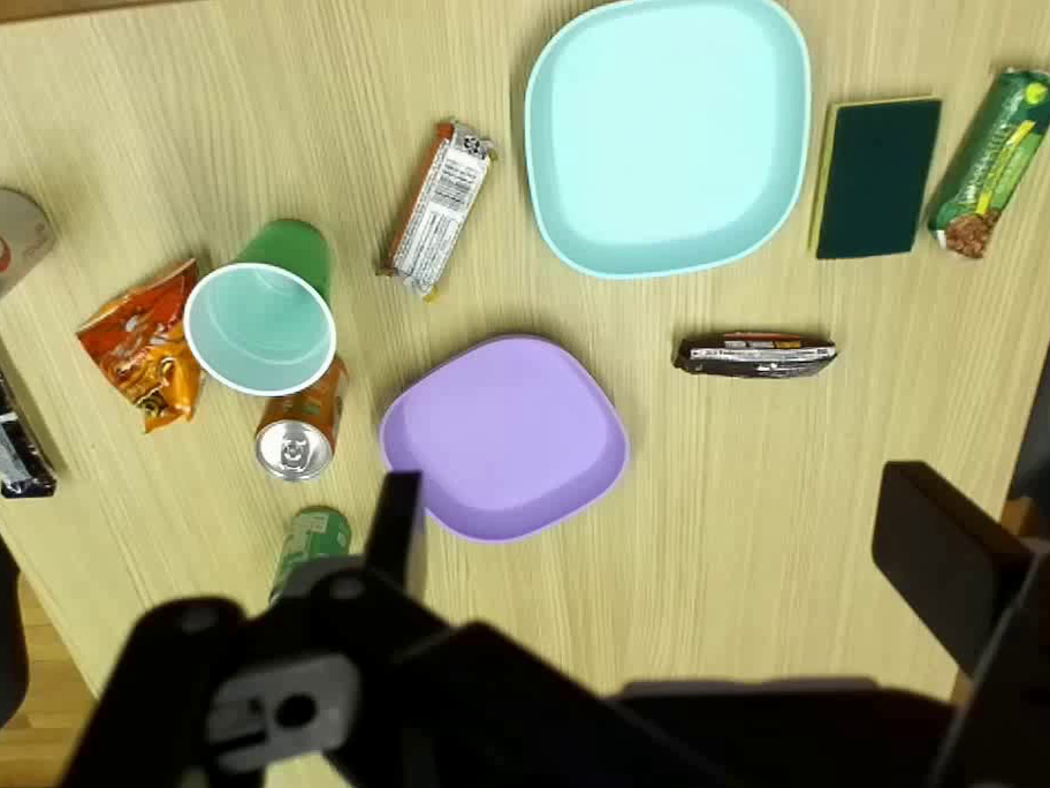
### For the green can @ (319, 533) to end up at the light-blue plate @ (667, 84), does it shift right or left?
right

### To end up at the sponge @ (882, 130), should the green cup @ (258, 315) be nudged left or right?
right

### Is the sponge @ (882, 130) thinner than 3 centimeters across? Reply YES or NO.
NO

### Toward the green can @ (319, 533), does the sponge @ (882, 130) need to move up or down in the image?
down

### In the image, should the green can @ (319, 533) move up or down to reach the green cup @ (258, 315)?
up

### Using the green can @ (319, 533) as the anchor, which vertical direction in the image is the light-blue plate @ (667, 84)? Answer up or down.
up

